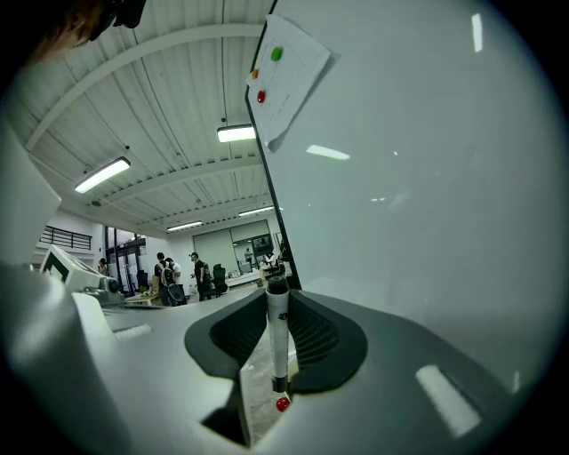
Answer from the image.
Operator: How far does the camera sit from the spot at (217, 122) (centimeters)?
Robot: 136.5 cm
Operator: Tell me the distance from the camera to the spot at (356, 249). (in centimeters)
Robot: 12.2 cm
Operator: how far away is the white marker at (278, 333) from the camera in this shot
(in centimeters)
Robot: 9.5 cm
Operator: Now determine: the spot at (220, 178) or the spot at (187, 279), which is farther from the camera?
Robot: the spot at (187, 279)
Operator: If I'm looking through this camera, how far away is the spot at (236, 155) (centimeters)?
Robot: 208.7 cm
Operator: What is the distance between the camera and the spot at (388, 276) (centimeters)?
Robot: 9.1 cm
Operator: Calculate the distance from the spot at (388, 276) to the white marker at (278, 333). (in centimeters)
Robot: 10.4 cm
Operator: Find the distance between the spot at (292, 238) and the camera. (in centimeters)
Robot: 25.0 cm
